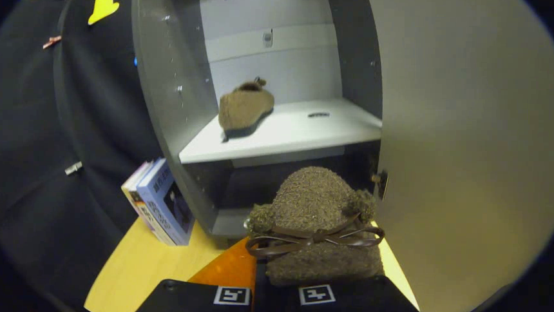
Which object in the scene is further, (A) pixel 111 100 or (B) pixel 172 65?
(A) pixel 111 100

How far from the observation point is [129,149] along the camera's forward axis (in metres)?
0.73

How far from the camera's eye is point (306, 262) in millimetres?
91

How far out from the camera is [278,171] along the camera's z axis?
596 millimetres

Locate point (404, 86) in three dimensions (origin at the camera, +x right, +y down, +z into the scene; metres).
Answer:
(0.162, -0.098, 0.217)

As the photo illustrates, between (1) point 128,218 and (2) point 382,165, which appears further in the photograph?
(1) point 128,218

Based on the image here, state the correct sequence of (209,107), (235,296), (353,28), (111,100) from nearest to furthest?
1. (235,296)
2. (353,28)
3. (209,107)
4. (111,100)

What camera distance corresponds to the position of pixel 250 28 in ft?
1.46

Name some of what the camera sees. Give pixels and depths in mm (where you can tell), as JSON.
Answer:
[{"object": "shoe cabinet", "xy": [270, 57], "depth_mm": 486}, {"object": "pale wooden tabletop", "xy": [142, 271], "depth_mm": 416}, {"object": "brown fuzzy shoe", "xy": [316, 225]}, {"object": "white shelf", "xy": [303, 136], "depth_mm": 324}]

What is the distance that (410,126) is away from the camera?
23.0cm

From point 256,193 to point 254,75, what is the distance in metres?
0.35

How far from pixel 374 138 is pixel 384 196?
12.1 cm

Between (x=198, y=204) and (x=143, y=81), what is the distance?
270mm

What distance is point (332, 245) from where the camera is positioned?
10.0cm

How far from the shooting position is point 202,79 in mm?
449

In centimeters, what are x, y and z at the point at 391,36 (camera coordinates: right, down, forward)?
(15.1, -17.6, 20.3)

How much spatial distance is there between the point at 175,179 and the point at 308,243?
0.30 m

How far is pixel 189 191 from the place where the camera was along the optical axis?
353mm
